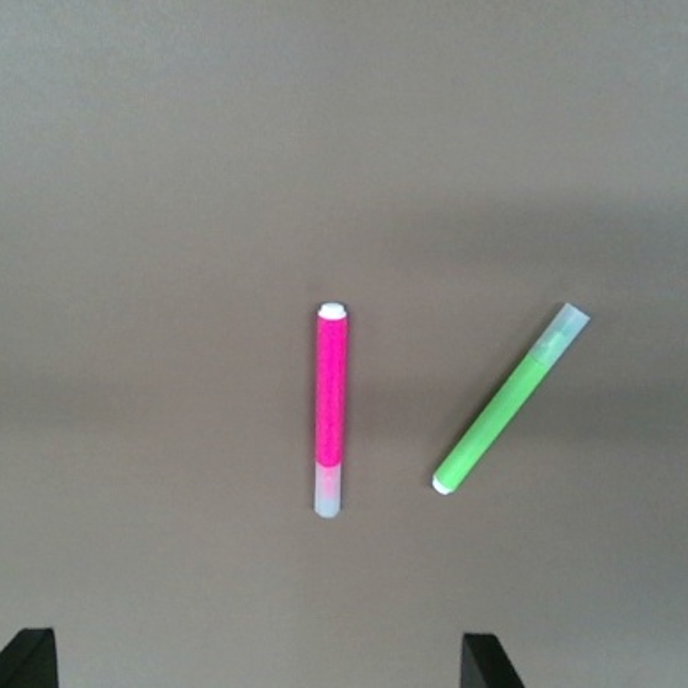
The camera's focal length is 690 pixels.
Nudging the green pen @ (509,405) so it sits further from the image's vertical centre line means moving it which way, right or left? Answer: right
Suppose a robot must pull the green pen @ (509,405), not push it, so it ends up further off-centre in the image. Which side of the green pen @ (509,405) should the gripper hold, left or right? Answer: right
